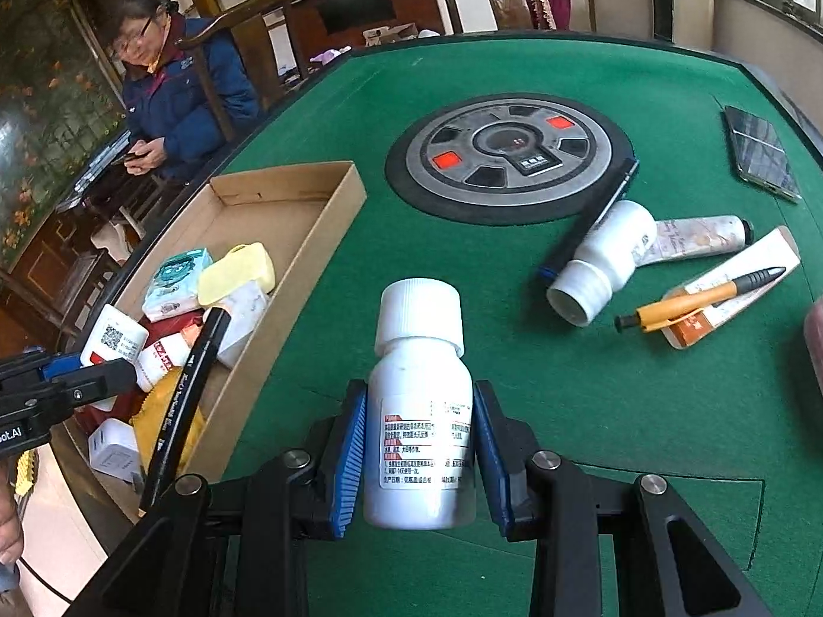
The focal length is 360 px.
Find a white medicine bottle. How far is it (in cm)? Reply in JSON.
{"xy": [419, 355], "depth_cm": 10.8}
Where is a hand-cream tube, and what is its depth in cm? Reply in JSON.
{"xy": [701, 236], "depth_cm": 17.9}
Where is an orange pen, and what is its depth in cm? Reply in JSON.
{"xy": [701, 299], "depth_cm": 14.9}
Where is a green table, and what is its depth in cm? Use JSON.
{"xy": [600, 420], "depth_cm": 15.4}
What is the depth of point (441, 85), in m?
0.43
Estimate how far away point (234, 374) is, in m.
0.18
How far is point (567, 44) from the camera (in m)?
0.47
